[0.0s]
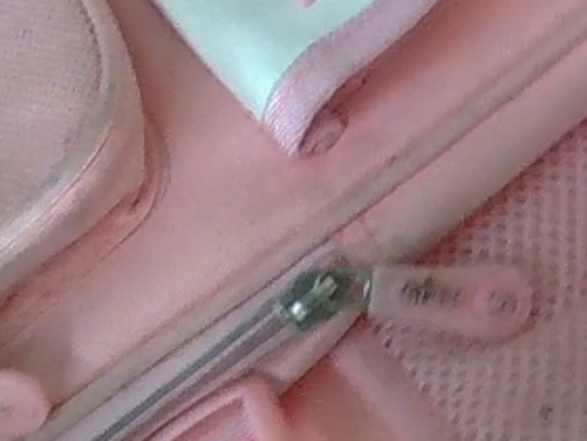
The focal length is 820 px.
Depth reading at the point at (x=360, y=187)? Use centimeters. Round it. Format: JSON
{"result_cm": 16}
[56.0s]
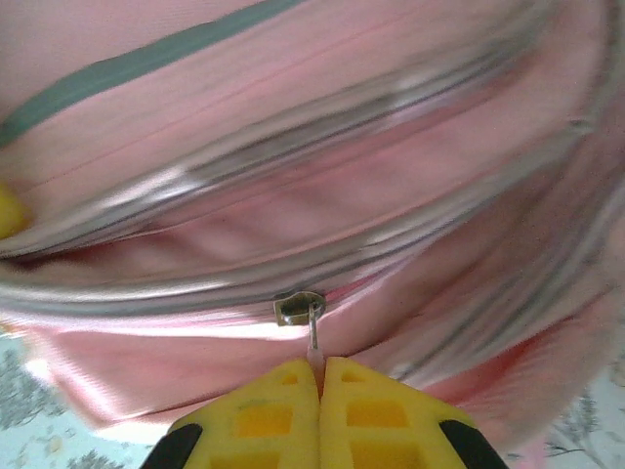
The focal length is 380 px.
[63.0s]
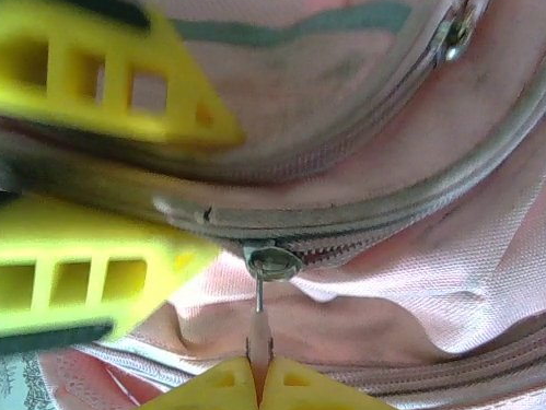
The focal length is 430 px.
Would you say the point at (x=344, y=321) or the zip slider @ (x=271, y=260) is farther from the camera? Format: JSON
{"result": "point at (x=344, y=321)"}
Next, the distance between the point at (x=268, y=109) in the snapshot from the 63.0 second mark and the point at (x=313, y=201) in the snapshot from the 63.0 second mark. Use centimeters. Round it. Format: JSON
{"result_cm": 3}
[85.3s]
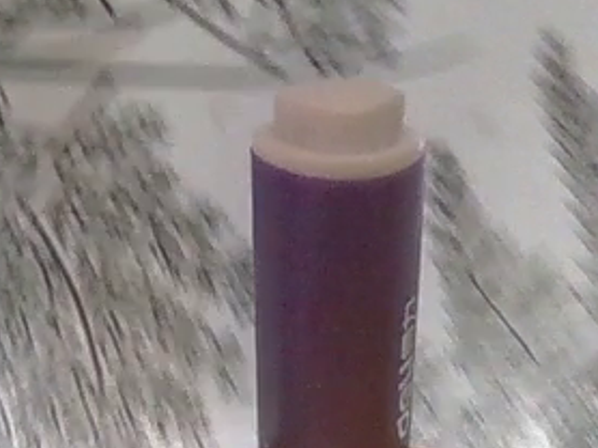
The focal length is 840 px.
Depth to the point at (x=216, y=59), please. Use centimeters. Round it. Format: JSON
{"result_cm": 9}
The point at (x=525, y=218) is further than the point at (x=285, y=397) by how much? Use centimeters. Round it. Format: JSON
{"result_cm": 2}
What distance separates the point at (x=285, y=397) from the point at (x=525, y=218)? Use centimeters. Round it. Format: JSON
{"result_cm": 4}
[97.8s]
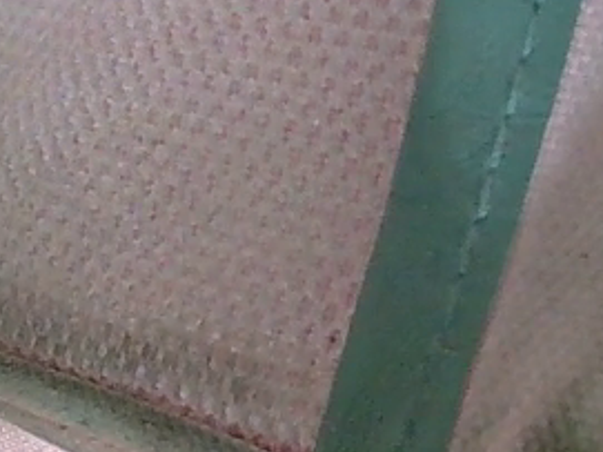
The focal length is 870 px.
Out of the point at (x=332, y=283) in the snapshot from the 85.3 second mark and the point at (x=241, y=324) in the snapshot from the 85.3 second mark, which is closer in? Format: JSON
{"result": "point at (x=332, y=283) in the snapshot from the 85.3 second mark"}
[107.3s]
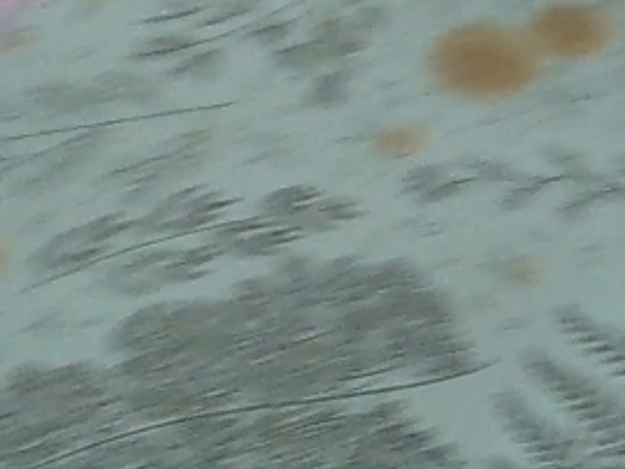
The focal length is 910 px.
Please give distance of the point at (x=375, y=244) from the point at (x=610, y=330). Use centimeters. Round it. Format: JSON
{"result_cm": 8}
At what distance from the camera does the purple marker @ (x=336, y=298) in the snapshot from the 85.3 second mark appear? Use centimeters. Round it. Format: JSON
{"result_cm": 8}
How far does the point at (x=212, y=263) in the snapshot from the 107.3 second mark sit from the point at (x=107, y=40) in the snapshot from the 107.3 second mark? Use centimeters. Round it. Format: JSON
{"result_cm": 11}
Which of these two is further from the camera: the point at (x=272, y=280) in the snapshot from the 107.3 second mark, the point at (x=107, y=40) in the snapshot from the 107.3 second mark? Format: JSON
{"result": "point at (x=107, y=40) in the snapshot from the 107.3 second mark"}
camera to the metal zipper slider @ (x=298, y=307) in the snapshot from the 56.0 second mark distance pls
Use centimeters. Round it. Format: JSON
{"result_cm": 10}
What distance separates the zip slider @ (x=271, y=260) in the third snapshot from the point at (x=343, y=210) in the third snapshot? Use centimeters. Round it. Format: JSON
{"result_cm": 2}
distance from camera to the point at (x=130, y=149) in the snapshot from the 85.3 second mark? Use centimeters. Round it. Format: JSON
{"result_cm": 9}
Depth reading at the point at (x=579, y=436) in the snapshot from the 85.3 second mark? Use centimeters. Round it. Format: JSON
{"result_cm": 11}
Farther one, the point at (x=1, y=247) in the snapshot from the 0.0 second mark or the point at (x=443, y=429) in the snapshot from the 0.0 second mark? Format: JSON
{"result": "point at (x=1, y=247) in the snapshot from the 0.0 second mark"}
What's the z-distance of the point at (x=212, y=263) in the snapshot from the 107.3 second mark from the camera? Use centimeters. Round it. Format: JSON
{"result_cm": 30}
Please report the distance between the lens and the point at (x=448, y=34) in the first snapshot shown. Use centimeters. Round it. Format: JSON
{"result_cm": 16}
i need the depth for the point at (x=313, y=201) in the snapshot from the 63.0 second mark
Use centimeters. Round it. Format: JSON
{"result_cm": 10}
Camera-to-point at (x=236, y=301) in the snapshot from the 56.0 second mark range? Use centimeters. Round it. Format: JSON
{"result_cm": 10}
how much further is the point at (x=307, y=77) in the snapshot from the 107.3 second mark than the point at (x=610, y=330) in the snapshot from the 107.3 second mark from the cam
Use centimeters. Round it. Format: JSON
{"result_cm": 6}
